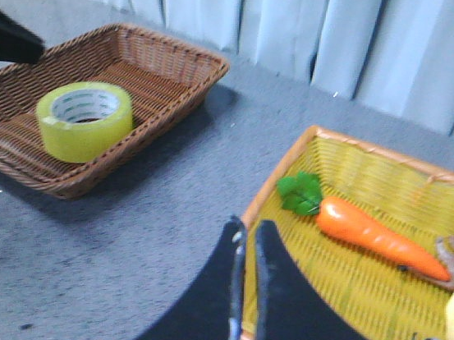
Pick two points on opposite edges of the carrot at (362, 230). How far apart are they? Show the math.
True size ≈ 18.6 cm
Opposite edges: (280, 179), (442, 280)
Apparent size = sqrt((442 - 280)^2 + (280 - 179)^2) = 191 px
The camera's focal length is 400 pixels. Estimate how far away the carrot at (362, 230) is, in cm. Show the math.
Depth = focal length * true size / apparent size = 400 * 18.6 / 191 = 39.0 cm
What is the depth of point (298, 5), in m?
0.63
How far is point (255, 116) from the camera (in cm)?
62.4
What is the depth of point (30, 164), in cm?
48.0
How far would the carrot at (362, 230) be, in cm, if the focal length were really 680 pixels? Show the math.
Depth = focal length * true size / apparent size = 680 * 18.6 / 191 = 66.2 cm
